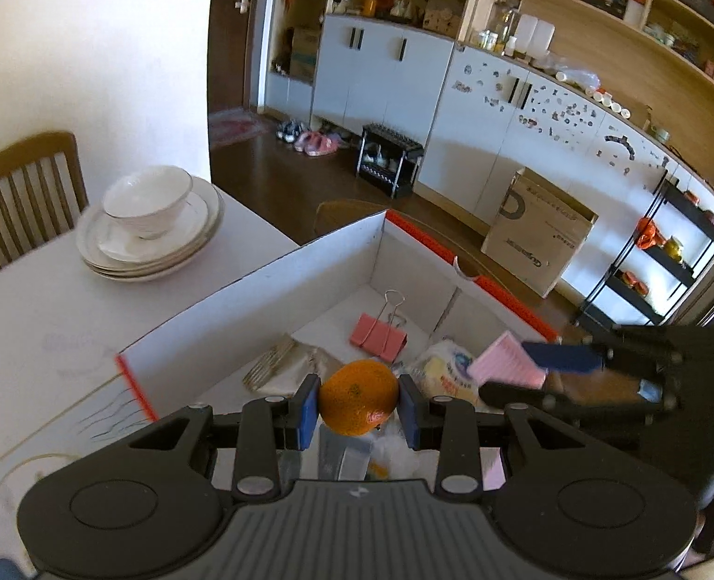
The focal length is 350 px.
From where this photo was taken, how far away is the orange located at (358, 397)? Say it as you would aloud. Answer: one hundred twenty-two millimetres
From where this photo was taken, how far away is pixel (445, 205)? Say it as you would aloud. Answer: one thousand eight hundred eighty-nine millimetres
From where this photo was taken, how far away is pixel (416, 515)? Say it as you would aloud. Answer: fifty millimetres
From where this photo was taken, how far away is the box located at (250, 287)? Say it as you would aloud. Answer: two hundred seventy-six millimetres
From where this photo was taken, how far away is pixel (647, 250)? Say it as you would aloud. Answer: one thousand one hundred sixteen millimetres
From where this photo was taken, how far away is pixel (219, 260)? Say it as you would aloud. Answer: four hundred twenty-eight millimetres
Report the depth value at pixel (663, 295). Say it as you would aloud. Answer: one thousand one hundred forty-five millimetres
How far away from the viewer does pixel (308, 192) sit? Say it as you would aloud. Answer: one thousand nine hundred twenty-two millimetres
